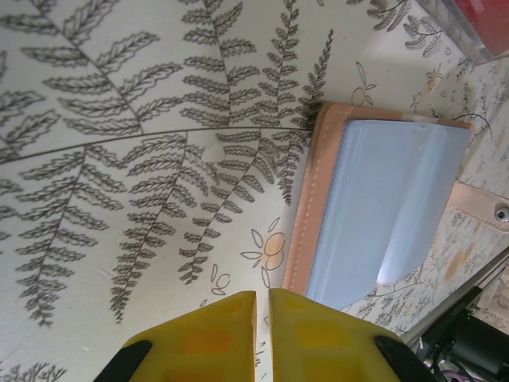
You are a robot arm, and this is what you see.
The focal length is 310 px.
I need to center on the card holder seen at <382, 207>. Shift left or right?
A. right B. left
A
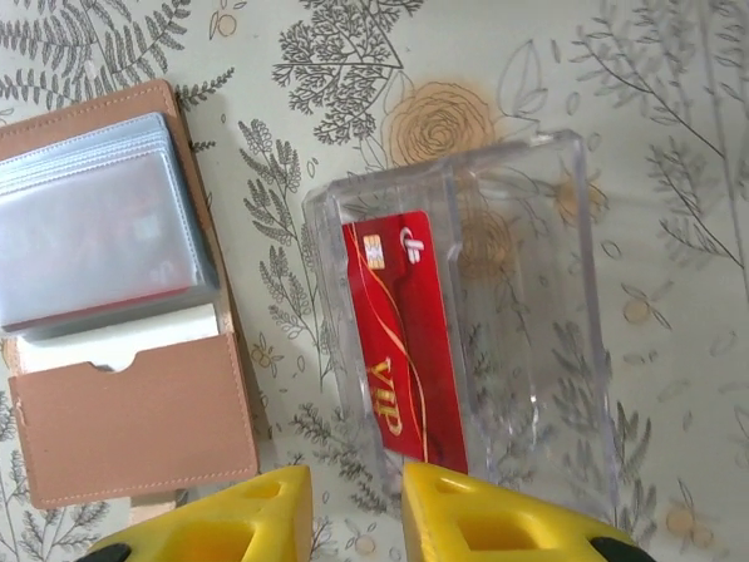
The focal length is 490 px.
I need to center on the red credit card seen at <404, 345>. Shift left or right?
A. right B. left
A
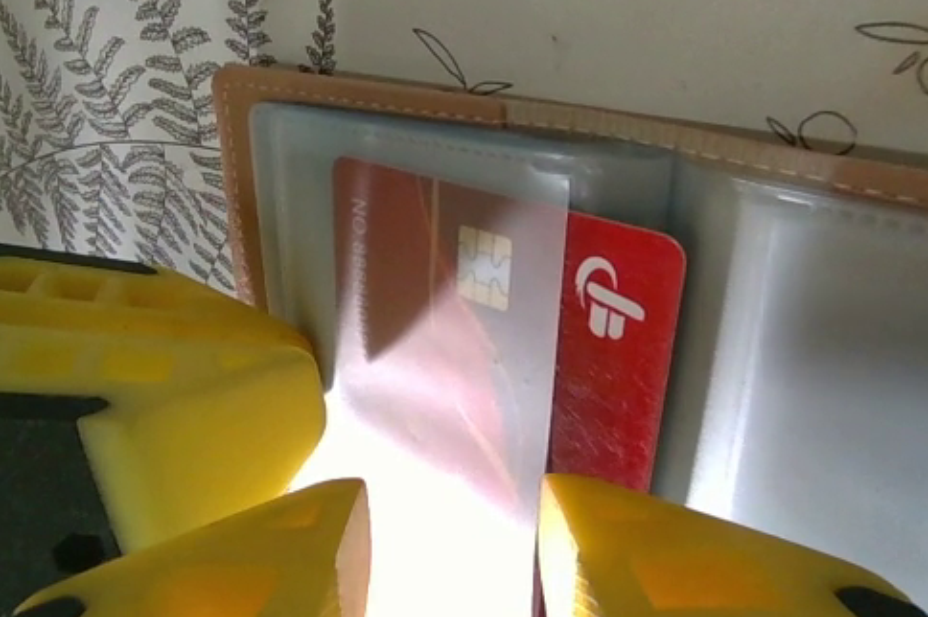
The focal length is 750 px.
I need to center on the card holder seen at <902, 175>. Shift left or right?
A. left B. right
B
